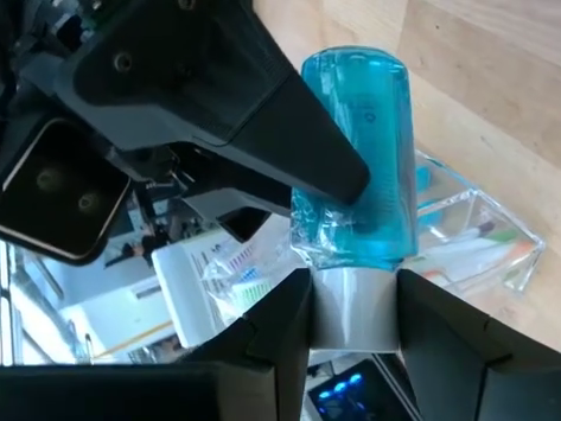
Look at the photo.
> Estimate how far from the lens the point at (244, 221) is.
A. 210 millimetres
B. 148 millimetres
A
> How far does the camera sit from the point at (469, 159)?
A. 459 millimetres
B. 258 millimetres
B
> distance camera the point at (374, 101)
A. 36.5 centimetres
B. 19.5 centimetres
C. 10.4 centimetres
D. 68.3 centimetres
C
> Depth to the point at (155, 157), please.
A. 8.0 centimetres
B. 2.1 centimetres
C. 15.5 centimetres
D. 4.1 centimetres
C
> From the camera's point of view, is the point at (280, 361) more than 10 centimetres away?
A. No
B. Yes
A
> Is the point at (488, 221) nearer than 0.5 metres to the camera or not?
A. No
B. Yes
B
